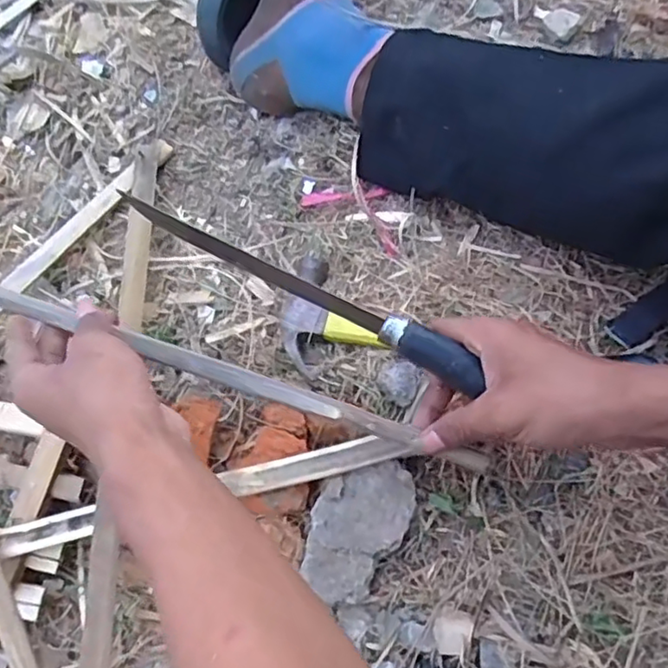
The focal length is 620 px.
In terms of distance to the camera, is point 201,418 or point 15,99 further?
point 15,99

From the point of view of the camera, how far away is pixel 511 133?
0.429 m

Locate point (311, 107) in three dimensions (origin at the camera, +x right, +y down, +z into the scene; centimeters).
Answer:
(-1.9, -19.4, 53.6)

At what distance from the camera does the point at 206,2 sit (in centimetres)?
53.0

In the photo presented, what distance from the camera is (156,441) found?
0.308 meters

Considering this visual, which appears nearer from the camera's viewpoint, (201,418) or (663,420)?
(663,420)

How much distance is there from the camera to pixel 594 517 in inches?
16.21

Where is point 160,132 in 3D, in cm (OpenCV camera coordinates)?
(-15.7, -18.2, 56.6)

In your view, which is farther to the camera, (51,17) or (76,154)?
(51,17)

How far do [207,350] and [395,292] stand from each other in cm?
15.0

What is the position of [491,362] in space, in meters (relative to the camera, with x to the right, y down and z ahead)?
(0.091, 0.016, 0.360)

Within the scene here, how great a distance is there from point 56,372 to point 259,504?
16.0cm

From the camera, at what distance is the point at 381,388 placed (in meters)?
0.445

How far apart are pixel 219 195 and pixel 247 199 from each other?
0.027 meters

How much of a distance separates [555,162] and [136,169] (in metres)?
0.337

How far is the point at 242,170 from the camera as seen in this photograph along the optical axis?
1.783ft

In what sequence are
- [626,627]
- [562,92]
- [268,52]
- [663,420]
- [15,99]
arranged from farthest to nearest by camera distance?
[15,99] → [268,52] → [562,92] → [626,627] → [663,420]

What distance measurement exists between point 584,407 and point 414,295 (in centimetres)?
17.3

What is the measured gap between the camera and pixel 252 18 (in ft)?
1.754

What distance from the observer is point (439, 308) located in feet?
1.534

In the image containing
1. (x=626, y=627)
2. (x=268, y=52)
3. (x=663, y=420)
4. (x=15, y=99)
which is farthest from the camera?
(x=15, y=99)

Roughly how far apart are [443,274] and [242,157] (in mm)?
209

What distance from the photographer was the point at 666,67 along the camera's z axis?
1.280 ft
